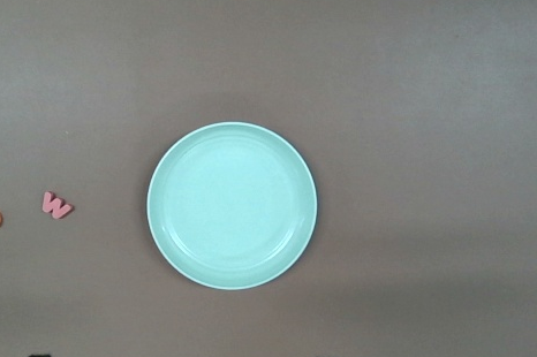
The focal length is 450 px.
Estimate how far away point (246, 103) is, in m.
0.53
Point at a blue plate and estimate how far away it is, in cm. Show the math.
Location: (231, 192)
Edges: (148, 206), (316, 206)
Size in the image = 316 − 148 = 168 px
Real size ≈ 19.7 cm
Depth = focal length × real size ÷ size in the image = 450 × 19.7 ÷ 168 = 52.8 cm
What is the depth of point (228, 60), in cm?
52.2
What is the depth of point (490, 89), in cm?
52.1
